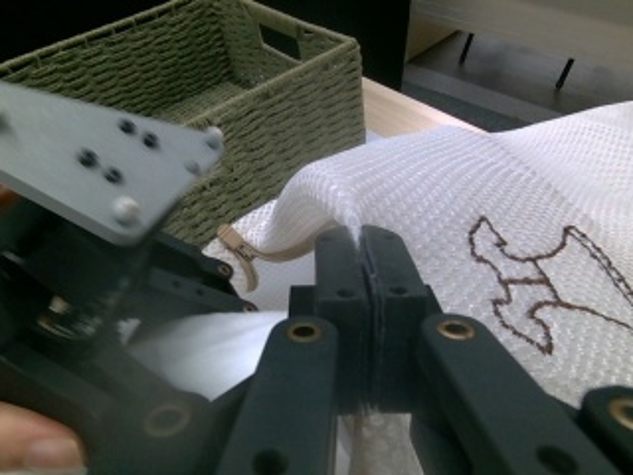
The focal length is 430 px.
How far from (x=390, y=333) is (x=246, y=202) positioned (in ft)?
0.992

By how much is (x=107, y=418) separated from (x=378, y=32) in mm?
1357

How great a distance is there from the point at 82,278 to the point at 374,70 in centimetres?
138.1

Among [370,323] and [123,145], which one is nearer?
[370,323]

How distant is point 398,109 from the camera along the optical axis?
52.9 centimetres

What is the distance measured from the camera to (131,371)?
13.6 cm

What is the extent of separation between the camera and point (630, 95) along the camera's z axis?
152.0cm

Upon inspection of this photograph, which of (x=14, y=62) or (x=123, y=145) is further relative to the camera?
(x=14, y=62)

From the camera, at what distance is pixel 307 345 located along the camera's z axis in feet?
0.220

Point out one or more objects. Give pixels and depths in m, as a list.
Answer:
- empty green woven basket (295, 101): 0.355 m

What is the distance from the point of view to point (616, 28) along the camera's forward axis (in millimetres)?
1199

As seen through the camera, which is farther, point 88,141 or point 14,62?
point 14,62

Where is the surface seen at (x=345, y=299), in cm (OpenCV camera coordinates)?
(0.5, 1.2, 8.0)

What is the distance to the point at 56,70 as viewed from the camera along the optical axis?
1.499 feet

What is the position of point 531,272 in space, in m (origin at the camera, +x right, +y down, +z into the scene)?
(0.081, 0.013, 0.161)

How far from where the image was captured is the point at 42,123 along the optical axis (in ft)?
0.385

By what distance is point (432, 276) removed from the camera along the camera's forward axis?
13.7 centimetres

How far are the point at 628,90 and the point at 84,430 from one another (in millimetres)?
1952
